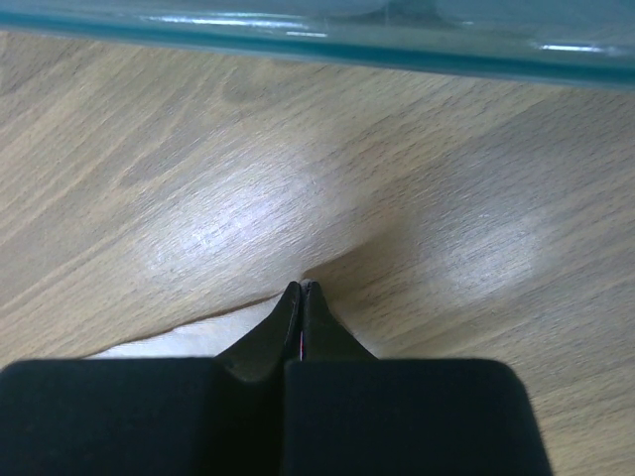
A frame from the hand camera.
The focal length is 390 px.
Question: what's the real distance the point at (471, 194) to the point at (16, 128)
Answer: Roughly 18.5 centimetres.

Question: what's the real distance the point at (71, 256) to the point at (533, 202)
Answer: Roughly 18.8 centimetres.

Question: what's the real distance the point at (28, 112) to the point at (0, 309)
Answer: Roughly 9.8 centimetres.

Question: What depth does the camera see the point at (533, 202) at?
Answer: I'd estimate 13.0 centimetres.

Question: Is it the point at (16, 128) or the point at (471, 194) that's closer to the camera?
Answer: the point at (471, 194)

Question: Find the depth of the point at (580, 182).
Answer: Maybe 12.6 centimetres.

